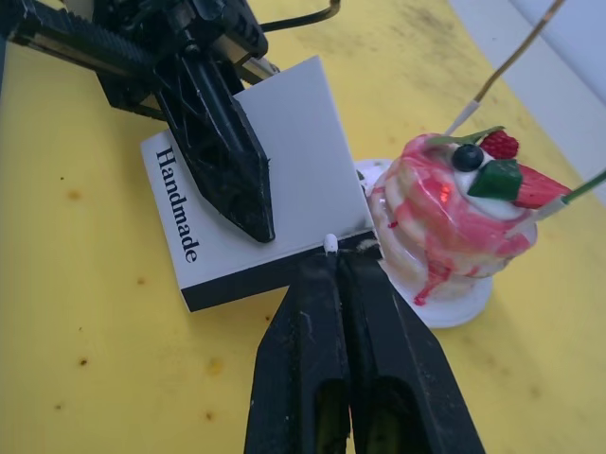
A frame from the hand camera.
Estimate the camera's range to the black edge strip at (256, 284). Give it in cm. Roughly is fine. about 14cm
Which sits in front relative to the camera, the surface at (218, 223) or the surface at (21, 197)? the surface at (218, 223)
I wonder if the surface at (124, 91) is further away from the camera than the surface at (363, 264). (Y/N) Y
